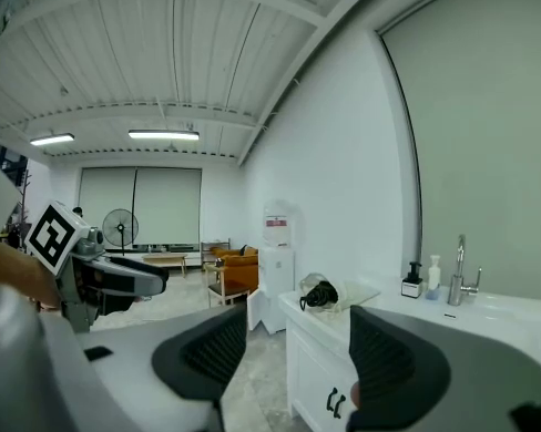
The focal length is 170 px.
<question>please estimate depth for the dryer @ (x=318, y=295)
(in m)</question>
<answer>It's about 0.51 m away.</answer>
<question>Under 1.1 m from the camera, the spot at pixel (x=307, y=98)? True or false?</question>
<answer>False.</answer>
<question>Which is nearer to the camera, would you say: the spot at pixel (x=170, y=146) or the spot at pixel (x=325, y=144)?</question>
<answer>the spot at pixel (x=325, y=144)</answer>
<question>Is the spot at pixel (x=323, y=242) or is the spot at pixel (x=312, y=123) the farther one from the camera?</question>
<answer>The spot at pixel (x=312, y=123) is more distant.</answer>
